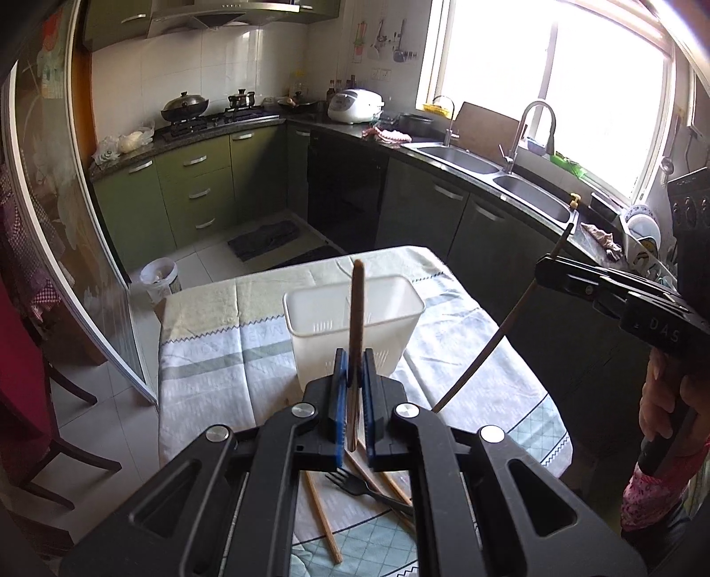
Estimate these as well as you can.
the point at (218, 137) or the point at (173, 380) nearer to camera
Tell me briefly. The point at (173, 380) is nearer the lens.
Can you see whether the point at (195, 385) or the point at (501, 215) is farther from the camera? Tell me briefly. The point at (501, 215), by depth.
Please report the distance between the lens and the point at (324, 142). Tell me briefly. 1356 mm.
Tell me the distance from the camera to the point at (558, 195). Tell me briefly. Around 1016 mm.
Give the depth of the point at (410, 228) relative to the camera. Tell me briefly. I'd estimate 1213 mm.
